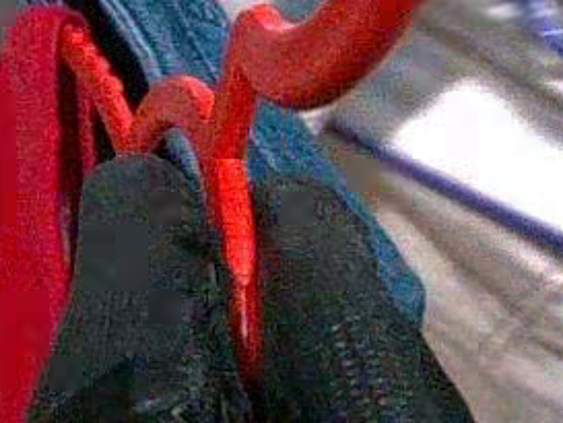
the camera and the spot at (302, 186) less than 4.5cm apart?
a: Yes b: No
b
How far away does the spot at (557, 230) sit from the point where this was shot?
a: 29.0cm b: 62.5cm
a
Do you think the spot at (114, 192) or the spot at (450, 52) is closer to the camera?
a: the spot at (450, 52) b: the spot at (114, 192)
b
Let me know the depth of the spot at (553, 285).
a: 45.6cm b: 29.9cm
b
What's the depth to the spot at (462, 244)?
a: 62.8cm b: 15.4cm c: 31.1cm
c
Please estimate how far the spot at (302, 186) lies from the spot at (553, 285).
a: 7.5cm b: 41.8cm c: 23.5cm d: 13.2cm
c
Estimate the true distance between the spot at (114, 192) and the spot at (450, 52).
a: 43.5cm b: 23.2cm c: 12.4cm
b
